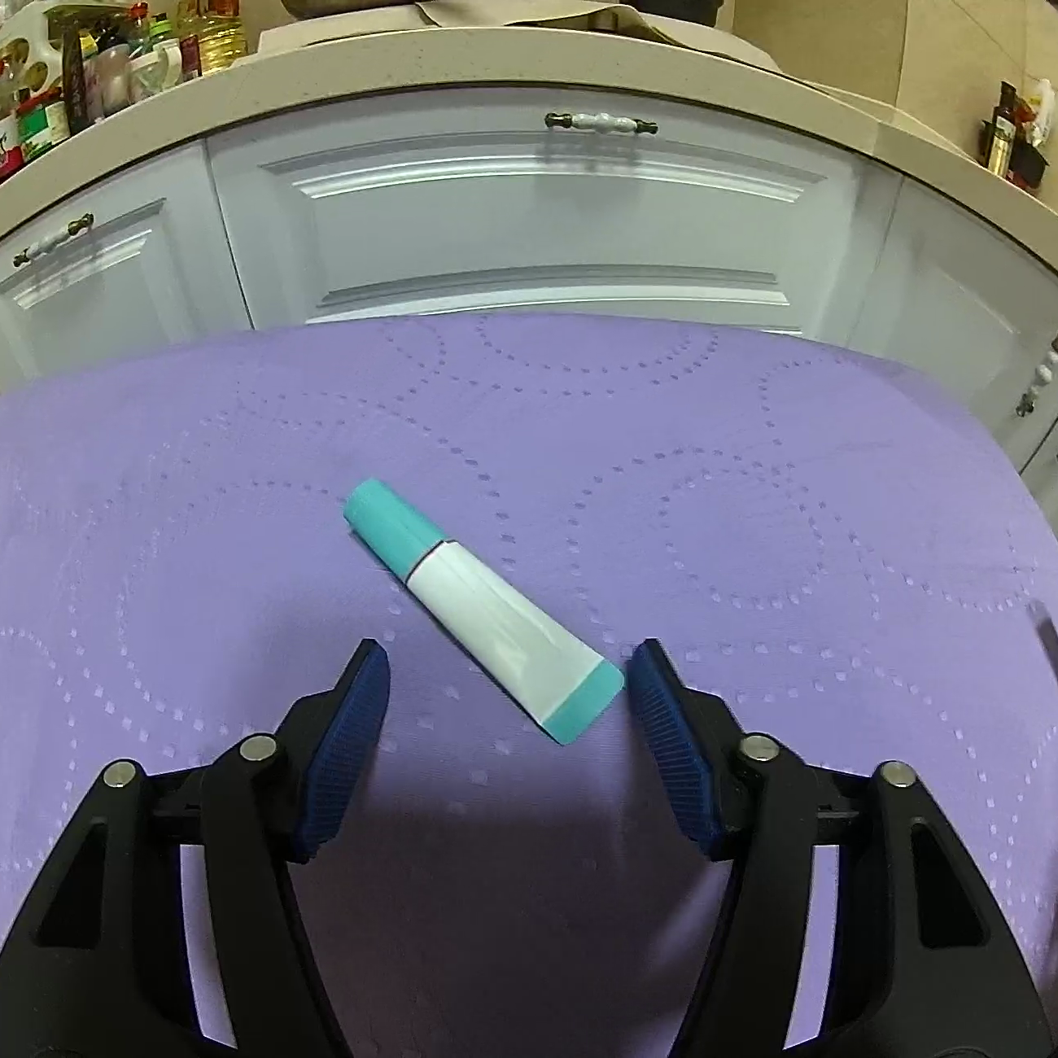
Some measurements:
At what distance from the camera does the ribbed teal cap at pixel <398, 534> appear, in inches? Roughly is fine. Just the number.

5

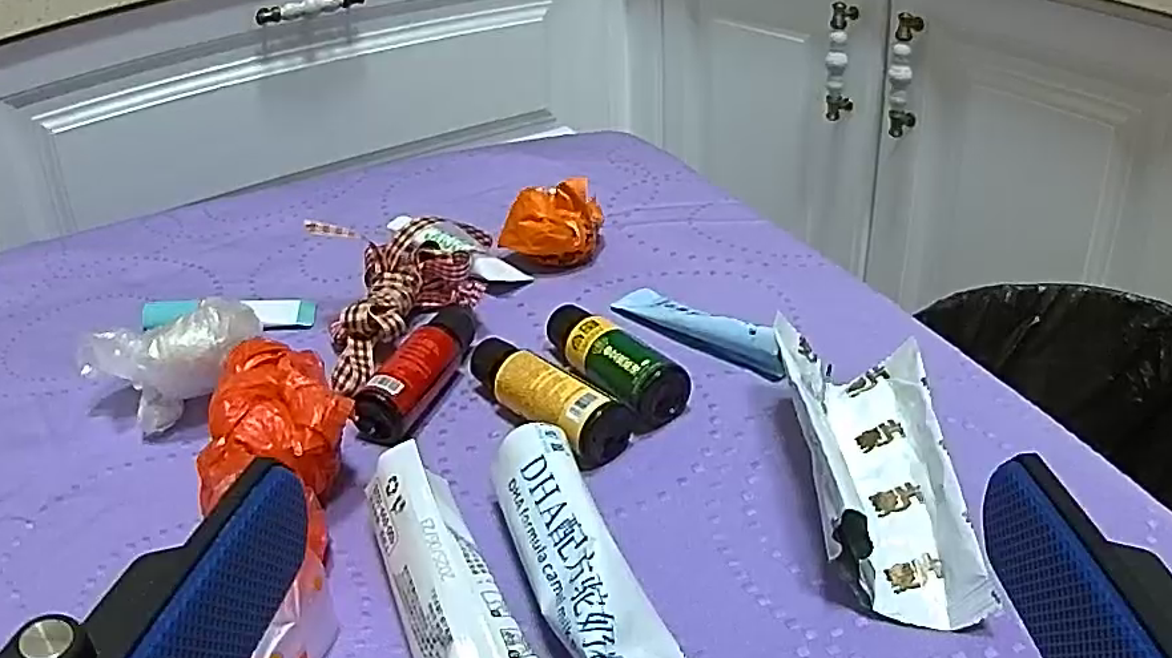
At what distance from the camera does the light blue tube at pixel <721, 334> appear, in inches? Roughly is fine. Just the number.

13

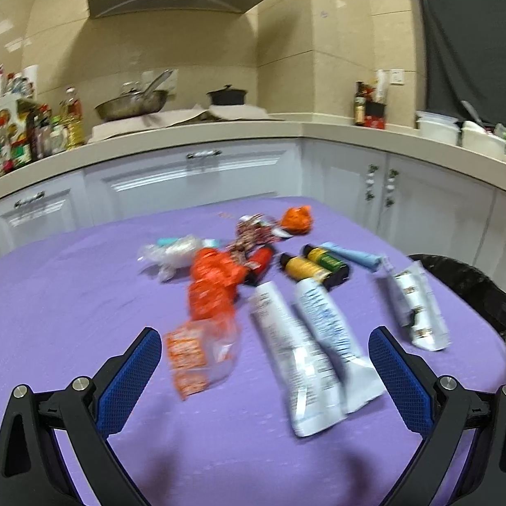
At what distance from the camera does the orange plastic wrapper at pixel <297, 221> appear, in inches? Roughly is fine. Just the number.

15

